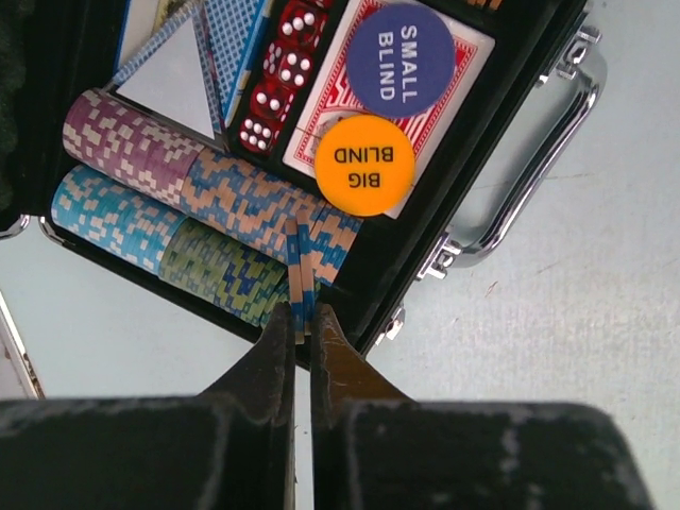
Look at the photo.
- Give me the depth of the point at column 531, row 84. (in centimetres) Leave out the unit.
= 19.2
- Please determine how far apart the point at column 659, row 407 and the point at column 404, row 233 are. (in centimetres) Leave out the unit.
= 19.3
- For this image, determine the depth of the point at column 192, row 50. (in centimetres) Leave out the unit.
= 20.7
- In this picture, how far from the camera is the point at column 659, row 407 (centimetres)? Leave out the unit.
= 28.0
- Can you tell how far the point at column 22, row 285 is from the camera (centimetres)? Leave out the unit.
= 32.2
- I'd like the distance from the camera to the point at column 585, row 162. (in centimetres) Leave out the unit.
= 23.5
